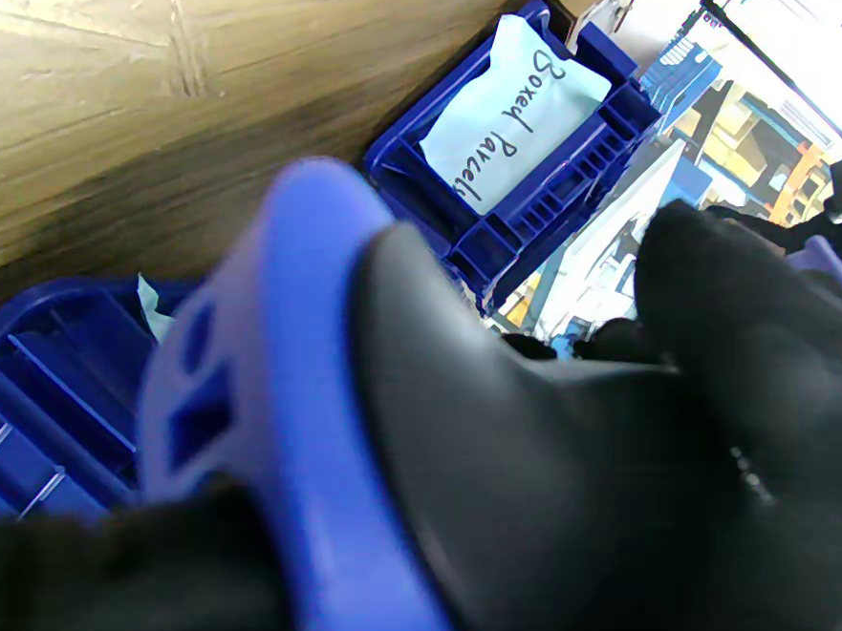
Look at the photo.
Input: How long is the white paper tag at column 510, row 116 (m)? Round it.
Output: 0.13
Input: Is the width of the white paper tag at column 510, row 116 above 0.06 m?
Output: Yes.
